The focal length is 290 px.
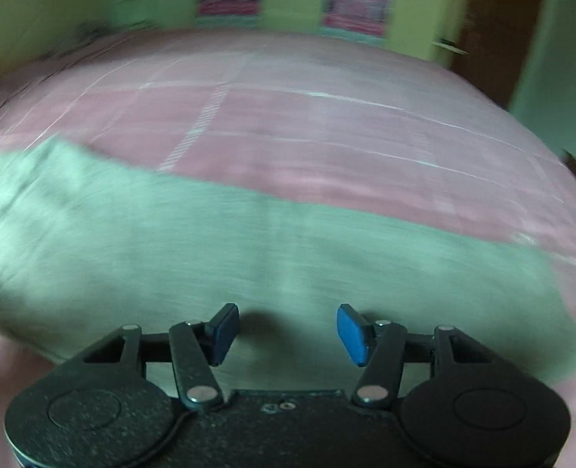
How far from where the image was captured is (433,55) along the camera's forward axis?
134.0 centimetres

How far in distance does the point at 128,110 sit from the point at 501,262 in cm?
49.8

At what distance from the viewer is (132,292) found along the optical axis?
0.471 feet

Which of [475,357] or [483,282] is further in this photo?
[483,282]

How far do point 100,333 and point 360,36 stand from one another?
1.784 metres

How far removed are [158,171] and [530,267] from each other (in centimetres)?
37.8

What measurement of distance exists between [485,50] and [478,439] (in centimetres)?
239.3

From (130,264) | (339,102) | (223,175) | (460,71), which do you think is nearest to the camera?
(130,264)

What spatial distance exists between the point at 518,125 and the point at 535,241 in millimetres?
547

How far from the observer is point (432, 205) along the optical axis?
0.264 m

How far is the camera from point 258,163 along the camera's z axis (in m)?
0.276

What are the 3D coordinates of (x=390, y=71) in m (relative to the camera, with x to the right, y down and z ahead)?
(0.264, -0.429, 0.635)

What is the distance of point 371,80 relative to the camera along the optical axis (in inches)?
21.06

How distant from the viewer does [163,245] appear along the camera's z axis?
18.3cm

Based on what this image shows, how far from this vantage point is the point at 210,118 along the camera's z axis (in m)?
0.337

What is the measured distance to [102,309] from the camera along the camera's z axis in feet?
0.435

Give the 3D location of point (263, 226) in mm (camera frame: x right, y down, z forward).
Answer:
(-17, -5, 199)

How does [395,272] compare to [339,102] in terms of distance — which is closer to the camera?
[395,272]

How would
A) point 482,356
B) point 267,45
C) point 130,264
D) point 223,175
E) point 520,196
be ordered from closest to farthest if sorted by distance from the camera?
1. point 482,356
2. point 130,264
3. point 223,175
4. point 520,196
5. point 267,45

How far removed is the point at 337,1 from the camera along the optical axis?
120.9cm

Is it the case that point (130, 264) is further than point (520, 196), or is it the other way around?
point (520, 196)

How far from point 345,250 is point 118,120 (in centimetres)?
35.3

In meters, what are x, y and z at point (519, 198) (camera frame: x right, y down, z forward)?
(0.324, -0.054, 0.306)
